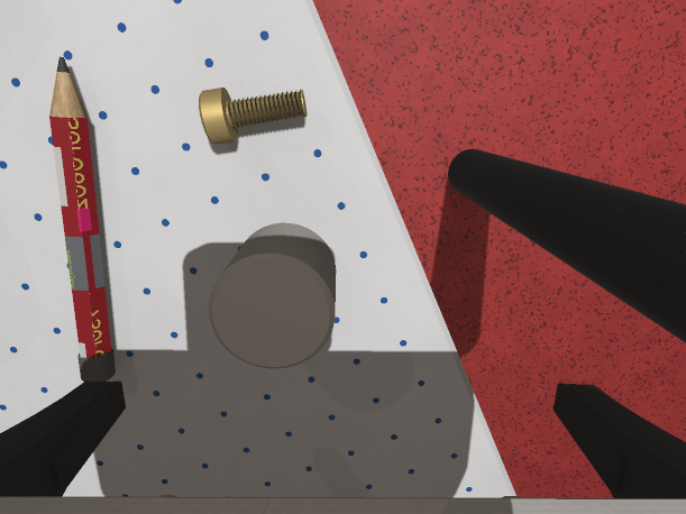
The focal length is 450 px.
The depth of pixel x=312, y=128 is fourteen centimetres.
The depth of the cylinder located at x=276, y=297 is twelve centimetres.
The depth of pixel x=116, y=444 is eighteen centimetres.
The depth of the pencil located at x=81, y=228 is fourteen centimetres.
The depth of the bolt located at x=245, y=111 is thirteen centimetres.
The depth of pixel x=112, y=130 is fourteen centimetres.
